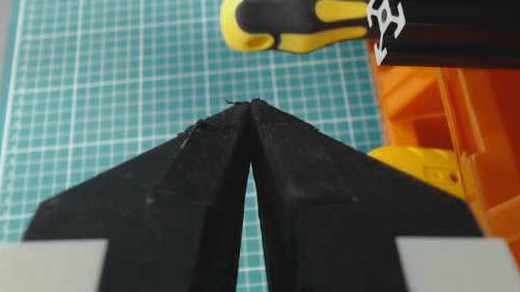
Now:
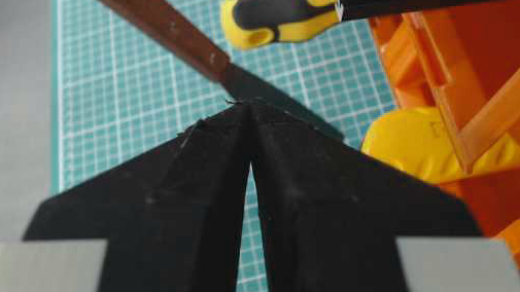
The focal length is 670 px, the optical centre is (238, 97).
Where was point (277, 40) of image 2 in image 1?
[276, 48]
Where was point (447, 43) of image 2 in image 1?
[484, 108]
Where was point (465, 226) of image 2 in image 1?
on the gripper
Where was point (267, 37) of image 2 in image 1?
[266, 43]
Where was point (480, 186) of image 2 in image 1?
hidden
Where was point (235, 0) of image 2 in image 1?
out of view
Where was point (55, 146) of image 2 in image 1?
[3, 100]
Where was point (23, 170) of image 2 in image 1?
out of view
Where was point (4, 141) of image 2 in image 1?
out of view
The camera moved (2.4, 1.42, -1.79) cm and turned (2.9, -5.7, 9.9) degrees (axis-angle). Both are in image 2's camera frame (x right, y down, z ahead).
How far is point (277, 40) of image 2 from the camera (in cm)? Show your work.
Match in image 1: (276, 48)
Lens distortion: small
With the camera's turn undone = (276, 48) rotated by (-2.9, 5.7, -9.9) degrees = (337, 70)
Disparity in x = 337 - 277 = 60 px
Pixels from centre = 337 - 238 = 99 px
Depth = (focal length * move right - pixels from centre * move ahead) / disparity = (670 * 2.4 - 99 * (-1.79)) / 60 = (1608 - (-177.21)) / 60 = 1785.21 / 60 = 29.8 cm
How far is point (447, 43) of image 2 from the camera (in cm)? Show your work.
Match in image 1: (484, 108)
Lens distortion: small
With the camera's turn undone = (484, 108) rotated by (-2.9, 5.7, -9.9) degrees = (564, 93)
Disparity in x = 564 - 447 = 117 px
Pixels from centre = 564 - 238 = 326 px
Depth = (focal length * move right - pixels from centre * move ahead) / disparity = (670 * 2.4 - 326 * (-1.79)) / 117 = (1608 - (-583.54)) / 117 = 2191.54 / 117 = 18.7 cm
